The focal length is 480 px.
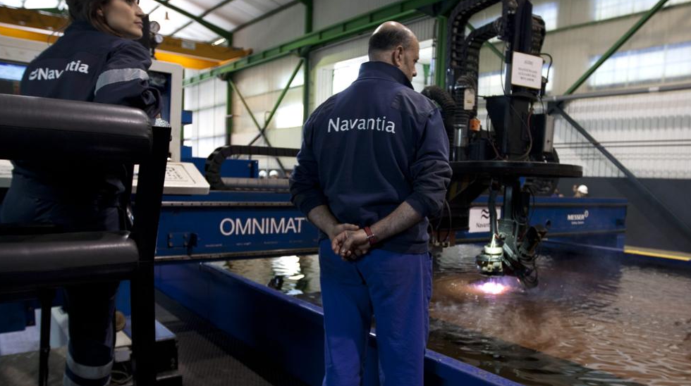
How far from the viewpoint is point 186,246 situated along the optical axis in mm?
2281

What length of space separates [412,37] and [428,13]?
8.33 metres

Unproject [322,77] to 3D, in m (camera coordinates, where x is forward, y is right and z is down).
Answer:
(12.84, -0.61, -3.11)

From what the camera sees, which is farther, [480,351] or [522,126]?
[522,126]

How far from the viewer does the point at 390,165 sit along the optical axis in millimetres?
1508

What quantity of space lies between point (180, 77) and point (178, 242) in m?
1.11

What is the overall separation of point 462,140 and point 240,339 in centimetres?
180

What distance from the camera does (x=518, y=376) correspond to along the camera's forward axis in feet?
6.56

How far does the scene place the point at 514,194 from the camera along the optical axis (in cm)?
297

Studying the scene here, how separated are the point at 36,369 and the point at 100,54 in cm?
161

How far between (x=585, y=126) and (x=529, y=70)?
18.8 ft

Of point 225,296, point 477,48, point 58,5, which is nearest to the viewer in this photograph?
point 225,296

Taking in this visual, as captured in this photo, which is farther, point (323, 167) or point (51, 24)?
point (51, 24)

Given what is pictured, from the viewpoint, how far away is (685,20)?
6.80m

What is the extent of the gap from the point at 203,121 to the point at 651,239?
53.0 ft

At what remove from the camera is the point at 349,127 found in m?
1.55

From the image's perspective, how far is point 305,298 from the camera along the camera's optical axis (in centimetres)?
282

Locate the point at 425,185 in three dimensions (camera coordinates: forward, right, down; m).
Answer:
(1.48, 0.25, -0.02)

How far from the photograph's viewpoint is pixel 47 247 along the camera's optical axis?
0.80m

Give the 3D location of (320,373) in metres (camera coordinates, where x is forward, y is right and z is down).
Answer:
(2.09, -0.11, 0.79)

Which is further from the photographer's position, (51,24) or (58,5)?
(58,5)

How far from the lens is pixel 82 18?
4.43 ft

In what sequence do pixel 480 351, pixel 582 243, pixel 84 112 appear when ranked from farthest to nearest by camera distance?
pixel 582 243, pixel 480 351, pixel 84 112
